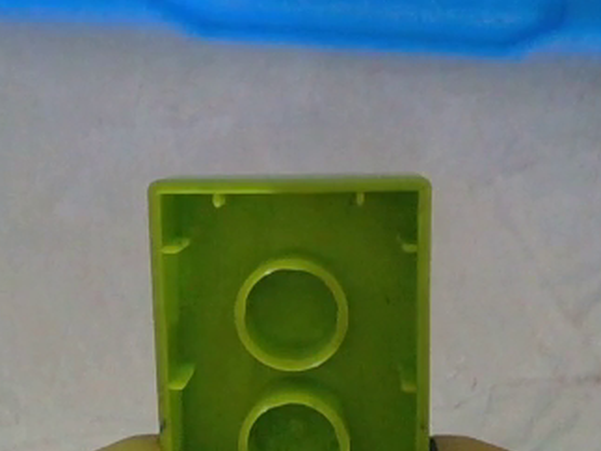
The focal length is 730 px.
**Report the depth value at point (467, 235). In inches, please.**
Point (467, 235) sits about 7.4 in away.

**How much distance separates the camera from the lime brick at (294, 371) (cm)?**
Depth: 8.7 cm.

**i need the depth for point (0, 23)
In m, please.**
It's about 0.191 m away.

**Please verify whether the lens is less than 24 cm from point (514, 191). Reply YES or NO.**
YES.

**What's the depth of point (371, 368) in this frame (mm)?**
The camera is 85 mm from point (371, 368).

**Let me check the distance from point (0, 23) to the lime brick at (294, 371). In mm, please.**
That's roughly 148 mm.

